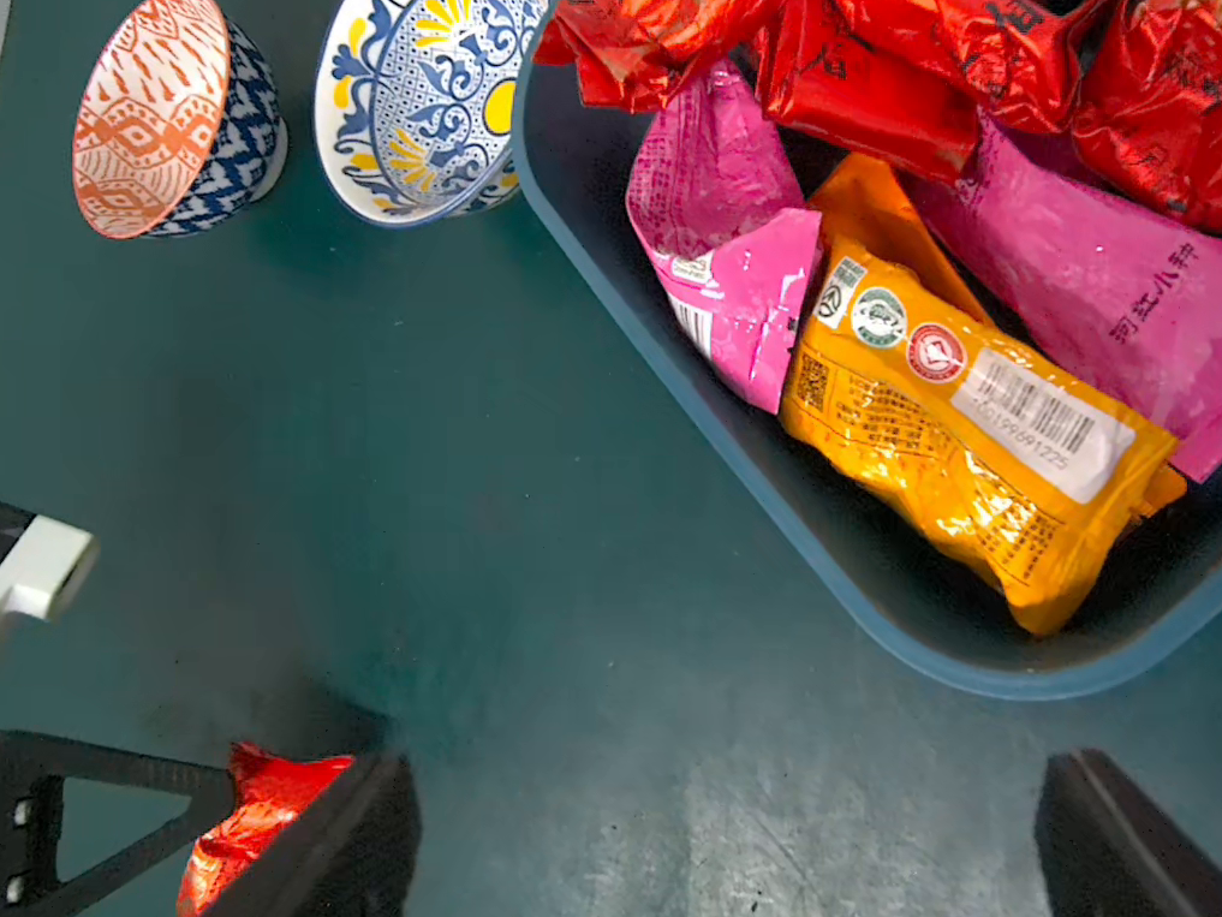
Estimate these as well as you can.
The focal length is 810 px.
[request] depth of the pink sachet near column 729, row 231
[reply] about 0.248 metres
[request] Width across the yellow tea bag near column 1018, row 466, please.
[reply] about 0.051 metres
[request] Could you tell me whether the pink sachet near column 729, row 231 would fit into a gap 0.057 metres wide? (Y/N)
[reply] Y
